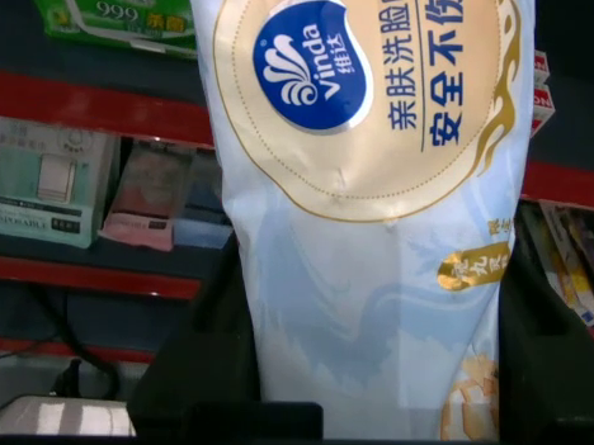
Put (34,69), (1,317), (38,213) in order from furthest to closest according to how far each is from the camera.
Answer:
1. (1,317)
2. (38,213)
3. (34,69)

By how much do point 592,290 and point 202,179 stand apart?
78.7 cm

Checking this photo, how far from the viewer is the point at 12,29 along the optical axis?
39.1 centimetres

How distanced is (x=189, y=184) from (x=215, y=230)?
104 millimetres

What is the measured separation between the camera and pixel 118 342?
3.530 ft

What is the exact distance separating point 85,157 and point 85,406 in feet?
1.716

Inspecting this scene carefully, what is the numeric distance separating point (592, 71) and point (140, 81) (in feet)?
1.617

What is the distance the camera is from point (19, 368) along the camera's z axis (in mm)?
1083

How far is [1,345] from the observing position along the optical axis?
105.6 centimetres

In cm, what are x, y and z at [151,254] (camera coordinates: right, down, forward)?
(-25.2, 5.7, 74.5)

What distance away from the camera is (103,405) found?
2.920 feet

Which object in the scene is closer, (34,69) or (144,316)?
(34,69)

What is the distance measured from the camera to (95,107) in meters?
0.378

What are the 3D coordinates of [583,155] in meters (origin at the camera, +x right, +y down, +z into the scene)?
(0.291, -0.068, 0.403)

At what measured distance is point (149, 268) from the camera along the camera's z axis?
0.739m

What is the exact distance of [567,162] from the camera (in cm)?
39.4

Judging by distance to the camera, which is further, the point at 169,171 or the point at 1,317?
the point at 1,317

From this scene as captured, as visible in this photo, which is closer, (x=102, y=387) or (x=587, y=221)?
(x=587, y=221)

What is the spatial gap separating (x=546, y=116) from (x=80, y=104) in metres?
0.420

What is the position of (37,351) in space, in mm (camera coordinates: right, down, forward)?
(-634, 318, 1068)

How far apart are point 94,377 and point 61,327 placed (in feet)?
0.490

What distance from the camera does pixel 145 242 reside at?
73.8 centimetres

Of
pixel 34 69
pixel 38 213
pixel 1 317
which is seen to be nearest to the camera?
pixel 34 69
